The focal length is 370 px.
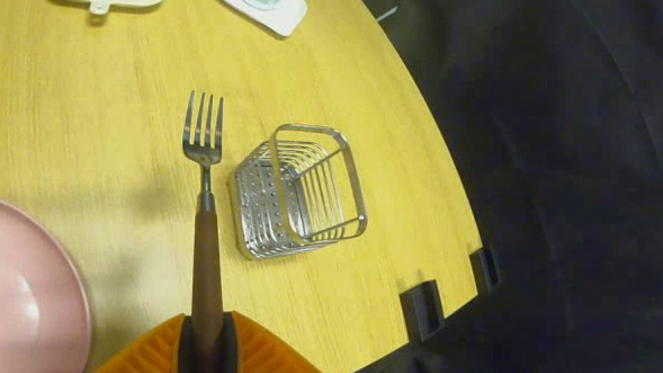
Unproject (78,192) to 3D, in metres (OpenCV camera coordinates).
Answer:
(-0.202, 0.007, 0.247)

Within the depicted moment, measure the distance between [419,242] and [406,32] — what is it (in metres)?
0.648

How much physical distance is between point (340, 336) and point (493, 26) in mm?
748

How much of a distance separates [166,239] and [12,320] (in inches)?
5.88

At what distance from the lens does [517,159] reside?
764mm

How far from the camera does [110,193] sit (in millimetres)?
265

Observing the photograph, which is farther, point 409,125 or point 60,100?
point 409,125

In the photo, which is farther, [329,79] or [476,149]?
[476,149]

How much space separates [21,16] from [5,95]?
0.136 metres

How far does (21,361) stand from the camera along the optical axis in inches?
6.52

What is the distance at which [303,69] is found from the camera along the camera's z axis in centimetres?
46.7

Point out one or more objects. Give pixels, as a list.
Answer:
- wooden-handled steel fork (202,205)
- square wire cutlery holder (297,189)

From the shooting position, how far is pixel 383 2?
2.802 feet

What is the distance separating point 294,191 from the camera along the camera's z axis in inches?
14.18

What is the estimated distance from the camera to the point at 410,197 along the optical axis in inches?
19.18

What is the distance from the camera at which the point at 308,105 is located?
0.443 meters

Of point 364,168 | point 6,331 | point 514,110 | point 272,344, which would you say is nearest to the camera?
point 272,344

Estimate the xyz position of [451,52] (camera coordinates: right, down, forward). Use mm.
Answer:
(305, -344, 790)
